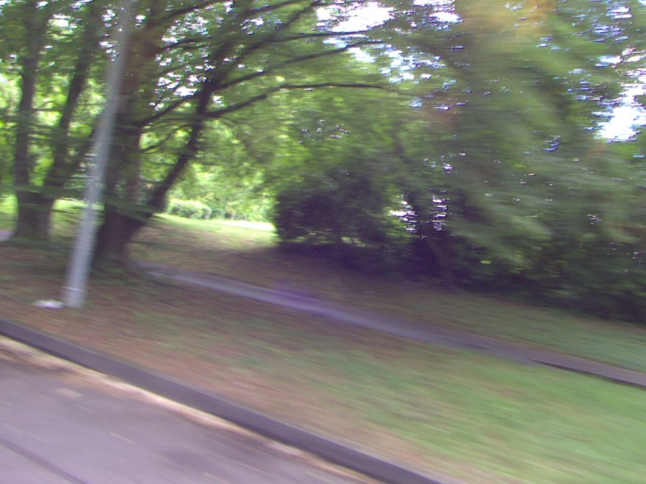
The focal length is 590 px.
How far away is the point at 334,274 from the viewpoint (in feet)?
50.8

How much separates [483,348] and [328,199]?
27.4ft

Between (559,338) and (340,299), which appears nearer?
(559,338)

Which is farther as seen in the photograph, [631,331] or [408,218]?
[408,218]

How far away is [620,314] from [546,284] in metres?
1.72

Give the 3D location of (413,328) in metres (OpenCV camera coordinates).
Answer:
(1.49, 1.37, 9.71)

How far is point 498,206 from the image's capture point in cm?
665

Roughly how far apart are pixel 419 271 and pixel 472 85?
38.4 ft

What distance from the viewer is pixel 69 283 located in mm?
8140

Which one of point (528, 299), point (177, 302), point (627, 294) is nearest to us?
point (177, 302)

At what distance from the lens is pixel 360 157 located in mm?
17409

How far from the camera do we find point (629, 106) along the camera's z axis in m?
7.54

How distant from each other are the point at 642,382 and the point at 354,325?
161 inches

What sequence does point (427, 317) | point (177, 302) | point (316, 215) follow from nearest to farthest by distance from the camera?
point (177, 302)
point (427, 317)
point (316, 215)

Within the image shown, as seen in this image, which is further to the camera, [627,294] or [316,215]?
[316,215]

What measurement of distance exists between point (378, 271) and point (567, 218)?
9392 millimetres

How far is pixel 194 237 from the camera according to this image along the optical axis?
19302mm

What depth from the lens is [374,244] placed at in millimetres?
16016

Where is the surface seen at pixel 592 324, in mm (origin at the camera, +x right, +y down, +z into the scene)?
(5638, 1653, 12290)

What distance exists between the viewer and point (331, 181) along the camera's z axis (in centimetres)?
1705

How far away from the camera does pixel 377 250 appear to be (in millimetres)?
17024

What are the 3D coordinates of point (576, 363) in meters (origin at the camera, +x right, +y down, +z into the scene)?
(3.75, 1.74, 8.73)

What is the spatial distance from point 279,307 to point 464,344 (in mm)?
2994
